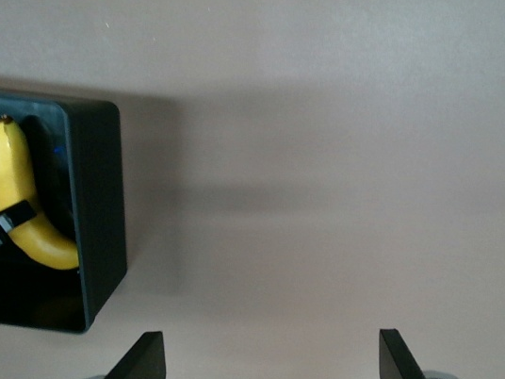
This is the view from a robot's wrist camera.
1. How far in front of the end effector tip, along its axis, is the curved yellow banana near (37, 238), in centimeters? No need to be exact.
26 centimeters
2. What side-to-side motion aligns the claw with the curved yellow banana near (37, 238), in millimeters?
287 millimeters to the left
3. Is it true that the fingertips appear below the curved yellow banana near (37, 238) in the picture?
yes
